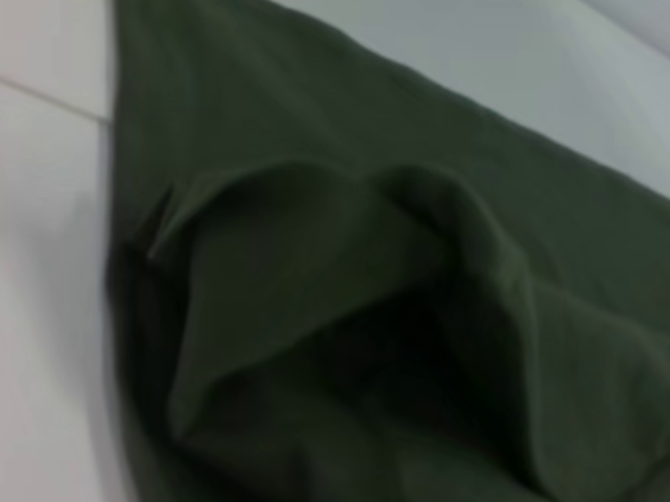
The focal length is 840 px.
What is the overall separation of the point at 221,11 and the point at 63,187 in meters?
0.171

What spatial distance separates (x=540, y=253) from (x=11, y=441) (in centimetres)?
29.6

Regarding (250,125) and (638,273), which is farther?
(638,273)

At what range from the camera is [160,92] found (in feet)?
1.096

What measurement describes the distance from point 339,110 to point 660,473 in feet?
0.704

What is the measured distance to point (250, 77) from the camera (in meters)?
0.383

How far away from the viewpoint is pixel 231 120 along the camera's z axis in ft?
1.145

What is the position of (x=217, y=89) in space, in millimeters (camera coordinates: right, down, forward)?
(-50, -69, 359)

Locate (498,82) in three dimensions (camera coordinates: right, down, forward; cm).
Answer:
(11.4, -11.7, 59.3)

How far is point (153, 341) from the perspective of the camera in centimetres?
24.5

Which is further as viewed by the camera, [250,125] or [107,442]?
[250,125]

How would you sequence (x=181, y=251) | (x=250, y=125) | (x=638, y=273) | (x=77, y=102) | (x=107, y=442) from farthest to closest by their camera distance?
(x=638, y=273) → (x=250, y=125) → (x=77, y=102) → (x=181, y=251) → (x=107, y=442)

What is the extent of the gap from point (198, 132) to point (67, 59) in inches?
2.16

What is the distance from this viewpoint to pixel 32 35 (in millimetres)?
316

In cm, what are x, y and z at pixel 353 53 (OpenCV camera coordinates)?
(1.0, -11.0, 46.9)

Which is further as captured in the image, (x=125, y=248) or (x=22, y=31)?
(x=22, y=31)

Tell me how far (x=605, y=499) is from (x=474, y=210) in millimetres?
149

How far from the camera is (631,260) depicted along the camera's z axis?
49.4cm

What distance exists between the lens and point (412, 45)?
545 millimetres

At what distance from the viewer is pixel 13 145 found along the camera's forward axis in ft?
0.886

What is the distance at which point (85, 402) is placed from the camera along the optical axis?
0.719 feet

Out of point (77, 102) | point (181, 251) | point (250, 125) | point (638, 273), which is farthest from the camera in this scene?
point (638, 273)

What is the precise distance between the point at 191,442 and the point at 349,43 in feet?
1.000
